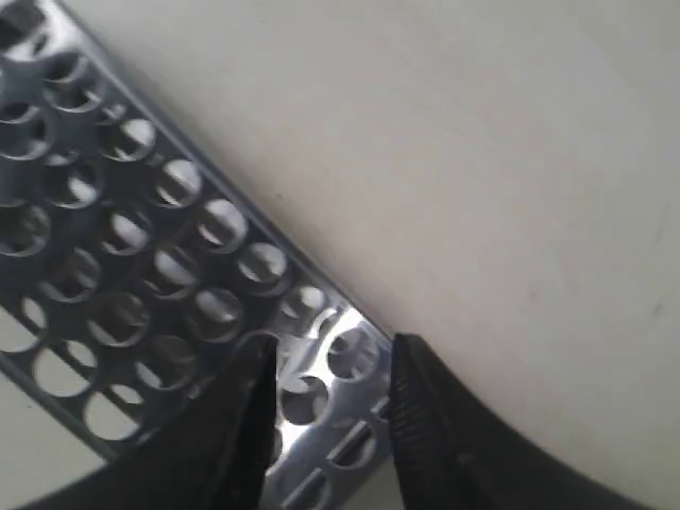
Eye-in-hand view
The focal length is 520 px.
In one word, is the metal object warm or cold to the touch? Unknown
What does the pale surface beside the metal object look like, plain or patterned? Plain and mostly smooth
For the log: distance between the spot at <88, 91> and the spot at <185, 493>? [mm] 179 mm
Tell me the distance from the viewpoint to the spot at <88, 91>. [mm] 199 mm
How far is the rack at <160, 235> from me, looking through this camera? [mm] 206 mm
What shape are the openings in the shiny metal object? Round, like circles
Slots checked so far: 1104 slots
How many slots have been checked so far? 1104 slots
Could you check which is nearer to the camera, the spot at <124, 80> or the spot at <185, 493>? the spot at <185, 493>
